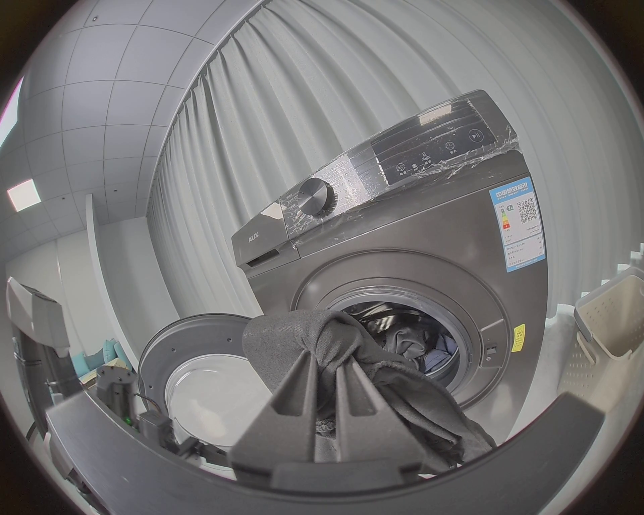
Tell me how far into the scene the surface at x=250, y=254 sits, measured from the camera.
39.2 centimeters.

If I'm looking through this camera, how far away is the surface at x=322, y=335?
7.7 centimeters.

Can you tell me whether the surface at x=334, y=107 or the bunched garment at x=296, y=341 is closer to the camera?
The bunched garment at x=296, y=341.

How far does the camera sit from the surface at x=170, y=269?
237.2 centimeters.

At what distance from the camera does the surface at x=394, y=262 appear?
25.0 centimeters.

